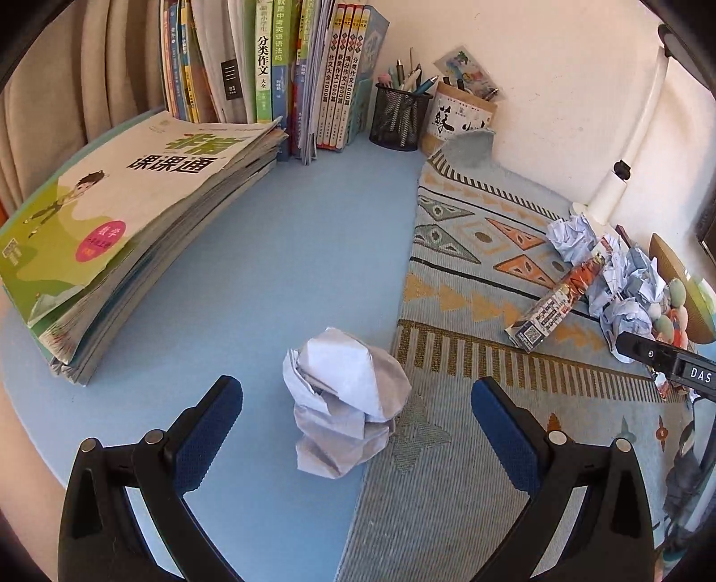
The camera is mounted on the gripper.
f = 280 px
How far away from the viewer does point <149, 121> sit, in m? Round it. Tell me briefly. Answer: The distance between the lens and point <149, 121> is 0.21 meters.
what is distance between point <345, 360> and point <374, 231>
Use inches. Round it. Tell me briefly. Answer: In the real scene, point <345, 360> and point <374, 231> are separated by 6 inches, point to point.
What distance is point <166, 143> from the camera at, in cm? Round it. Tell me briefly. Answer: Point <166, 143> has a depth from the camera of 20 centimeters.
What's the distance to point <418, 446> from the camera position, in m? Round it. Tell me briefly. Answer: Point <418, 446> is at a depth of 0.12 meters.
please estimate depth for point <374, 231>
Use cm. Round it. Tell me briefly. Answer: The camera is separated from point <374, 231> by 22 centimeters.
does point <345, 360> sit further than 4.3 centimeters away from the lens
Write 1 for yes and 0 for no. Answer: 1
